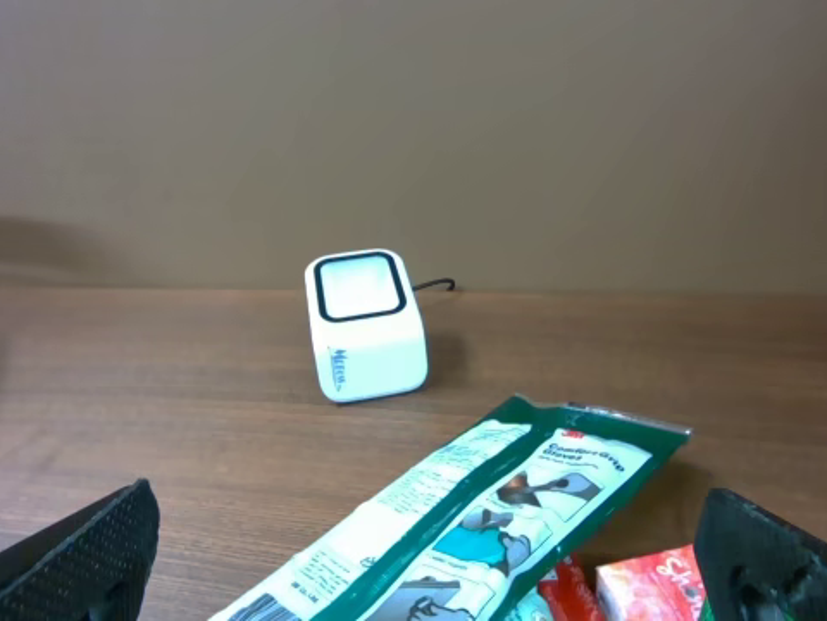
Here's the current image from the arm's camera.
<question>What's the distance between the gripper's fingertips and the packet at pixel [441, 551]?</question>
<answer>I'd put it at 0.196 m.</answer>
